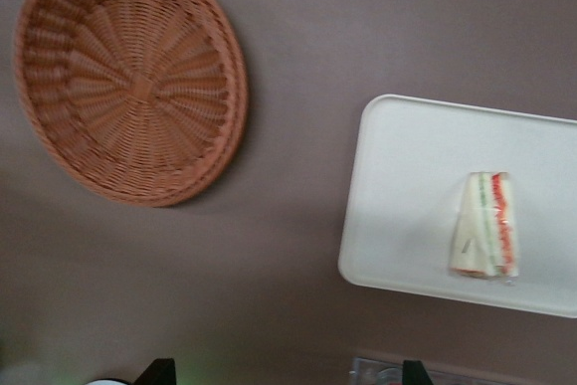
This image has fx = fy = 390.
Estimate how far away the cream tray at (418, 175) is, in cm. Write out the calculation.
Actual size ≈ 26.9 cm
Edge pixels: (478, 304), (505, 112)
Size in the image = sqrt((505 - 478)^2 + (304 - 112)^2) = 194 px
Distance = focal length * actual size / size in the image = 390 * 26.9 / 194 = 54.1 cm
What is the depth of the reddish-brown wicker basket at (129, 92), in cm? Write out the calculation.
Actual size ≈ 29.0 cm
Edge pixels: (22, 101), (248, 101)
Size in the image = 248 - 22 = 226 px
Distance = focal length * actual size / size in the image = 390 * 29.0 / 226 = 50.0 cm
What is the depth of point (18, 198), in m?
0.584
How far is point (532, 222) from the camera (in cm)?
52.6
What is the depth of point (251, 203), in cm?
55.3
